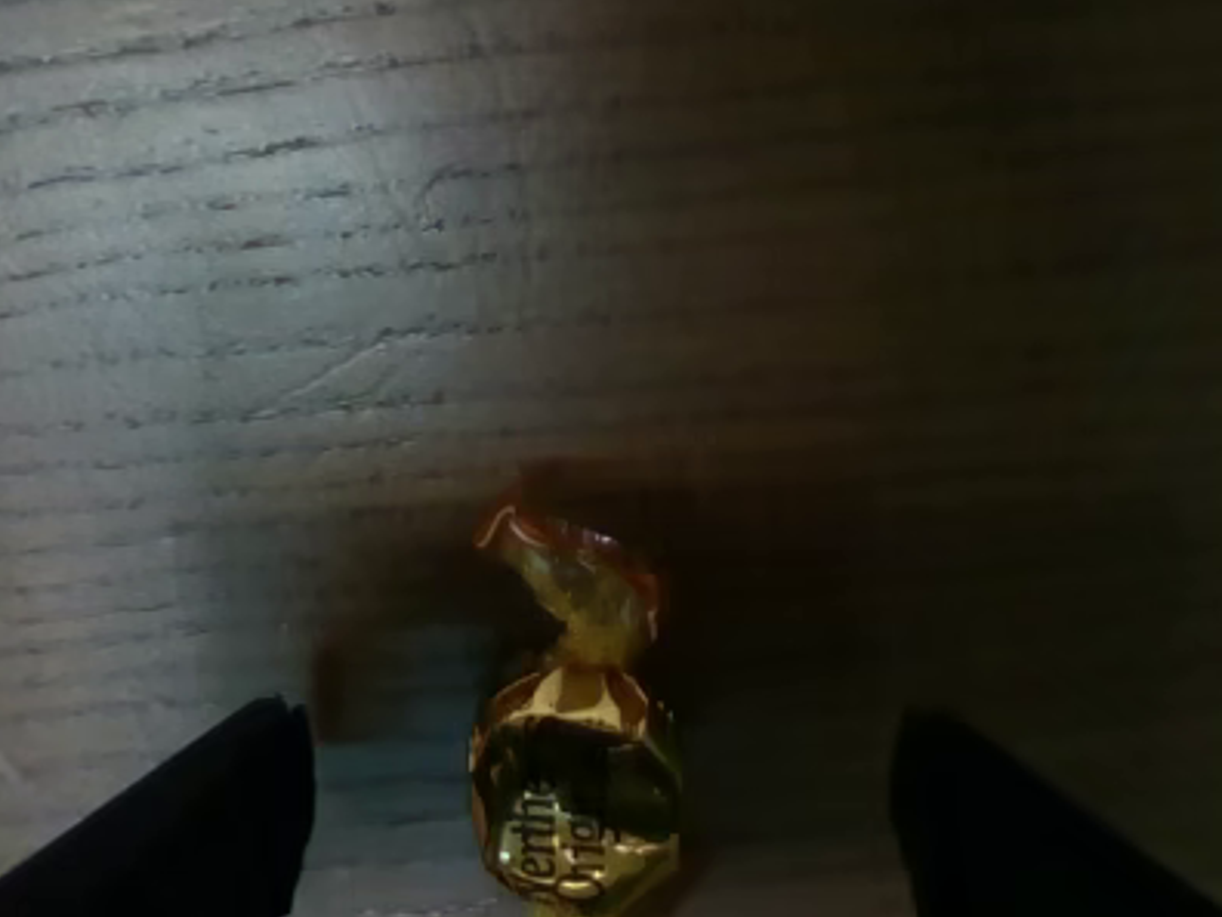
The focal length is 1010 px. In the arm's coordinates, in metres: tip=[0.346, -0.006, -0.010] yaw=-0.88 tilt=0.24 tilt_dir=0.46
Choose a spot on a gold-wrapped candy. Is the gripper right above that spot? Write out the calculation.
Gold-wrapped candy: pixel (575, 773)
Spot straight below the gripper: (618, 709)
Error right in the picture ≈ -0.005 m
Error up in the picture ≈ 0.000 m
Picture right, in the arm's axes = (cos(yaw), sin(yaw)) = (cos(-0.88), sin(-0.88)) = (0.637, -0.771)
Picture up, in the arm's axes = (-sin(yaw), cos(yaw)) = (0.771, 0.637)
Move = error right × picture right + error up × picture up = -0.005 × (0.637, -0.771) + 0.000 × (0.771, 0.637) = (-0.003, 0.004) m
Goal = tip + move = (0.346, -0.006) + (-0.003, 0.004) = (0.343, -0.002) m
Length of the move = √((-0.003)² + 0.004²) = 0.005 m
Lined up (within 0.02 m)? 0.005 < 0.02, so yes
